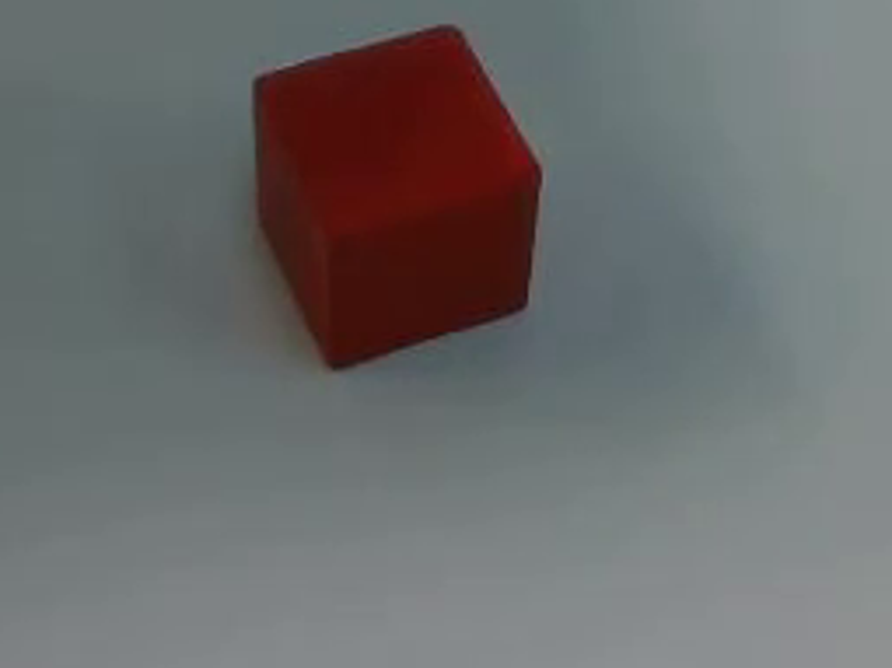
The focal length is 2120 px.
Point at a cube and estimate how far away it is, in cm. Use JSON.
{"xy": [390, 187], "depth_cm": 44.9}
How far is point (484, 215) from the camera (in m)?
0.453
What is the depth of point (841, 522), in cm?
45.0
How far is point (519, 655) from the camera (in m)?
0.431
